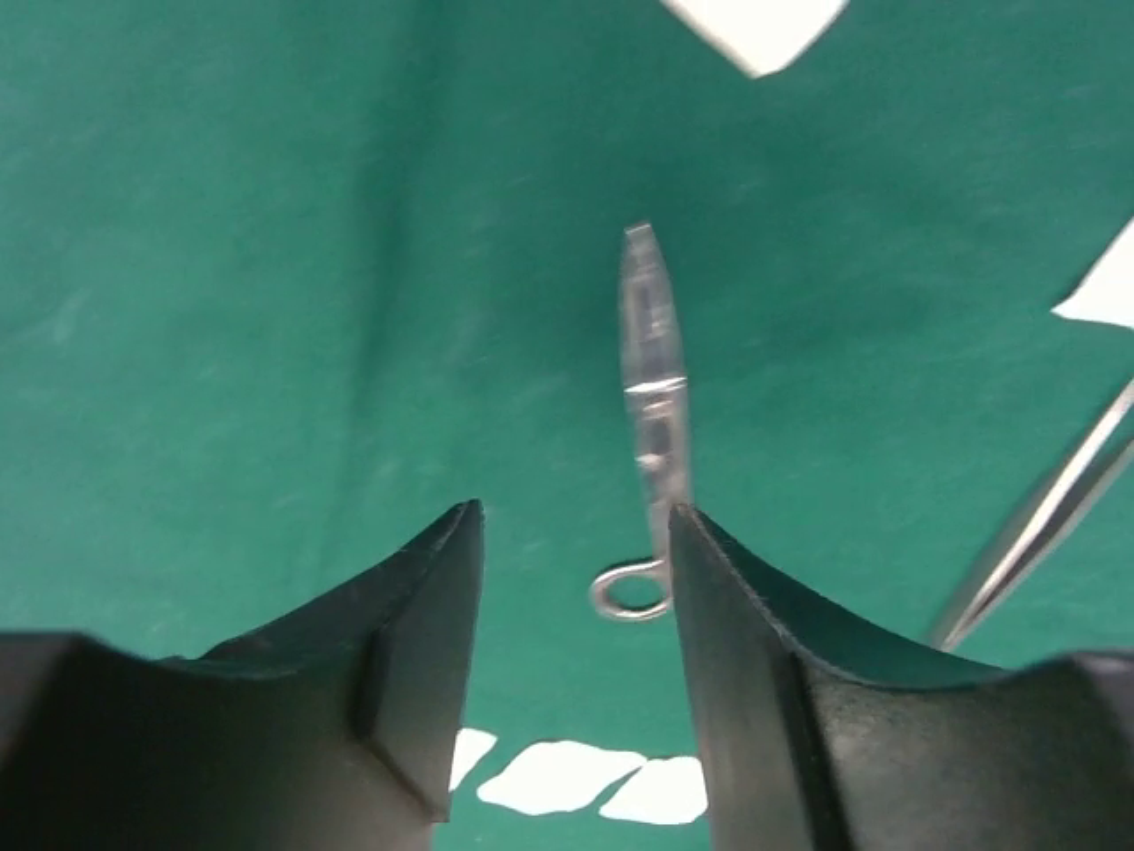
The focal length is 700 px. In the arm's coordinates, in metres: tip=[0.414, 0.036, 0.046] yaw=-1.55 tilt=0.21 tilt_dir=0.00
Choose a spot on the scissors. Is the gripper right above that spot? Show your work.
Scissors: at (656, 389)
Spot straight below the gripper: (574, 429)
Error right in the picture ≈ 0.019 m
Error up in the picture ≈ 0.013 m
Picture right, in the arm's axes = (cos(yaw), sin(yaw)) = (cos(-1.55), sin(-1.55)) = (0.021, -1.000)
Picture up, in the arm's axes = (-sin(yaw), cos(yaw)) = (1.000, 0.021)
Move = error right × picture right + error up × picture up = 0.019 × (0.021, -1.000) + 0.013 × (1.000, 0.021) = (0.013, -0.019) m
New position = tip + move = (0.414, 0.036) + (0.013, -0.019) = (0.427, 0.017) m
Length of the move = √(0.013² + (-0.019)²) = 0.023 m
Lined up (within 0.02 m)? 0.023 ≥ 0.02, so no
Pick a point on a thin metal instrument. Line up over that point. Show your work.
Thin metal instrument: at (1060, 504)
Spot straight below the gripper: (574, 429)
Error right in the picture ≈ 0.135 m
Error up in the picture ≈ -0.027 m
Picture right, in the arm's axes = (cos(yaw), sin(yaw)) = (cos(-1.55), sin(-1.55)) = (0.021, -1.000)
Picture up, in the arm's axes = (-sin(yaw), cos(yaw)) = (1.000, 0.021)
Move = error right × picture right + error up × picture up = 0.135 × (0.021, -1.000) + (-0.027) × (1.000, 0.021) = (-0.024, -0.136) m
New position = tip + move = (0.414, 0.036) + (-0.024, -0.136) = (0.390, -0.100) m
Length of the move = √((-0.024)² + (-0.136)²) = 0.138 m
Lined up to begin with (within 0.02 m)? 0.138 ≥ 0.02, so no
